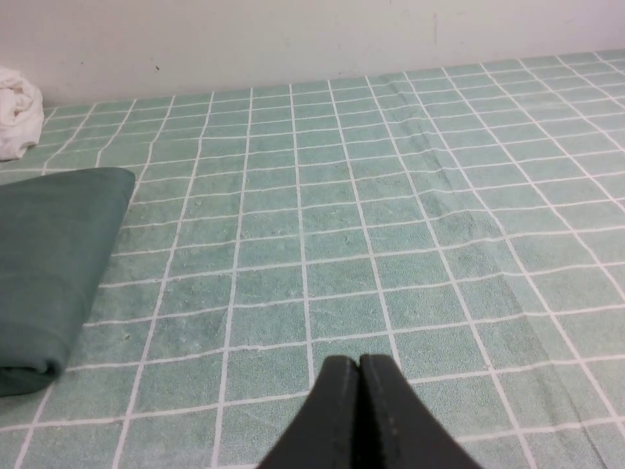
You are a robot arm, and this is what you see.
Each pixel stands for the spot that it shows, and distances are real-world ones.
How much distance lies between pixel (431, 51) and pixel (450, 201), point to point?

0.355 meters.

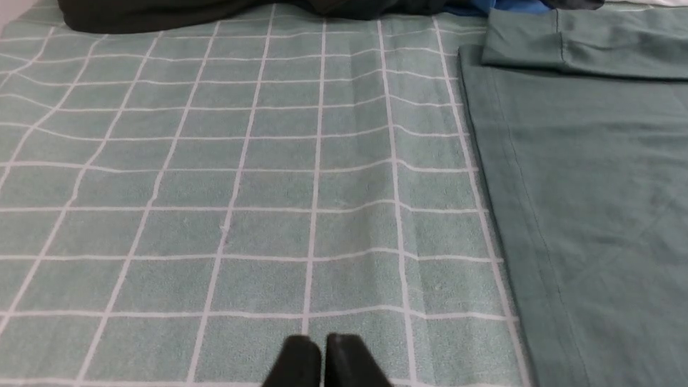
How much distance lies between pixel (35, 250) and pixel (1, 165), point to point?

0.092 meters.

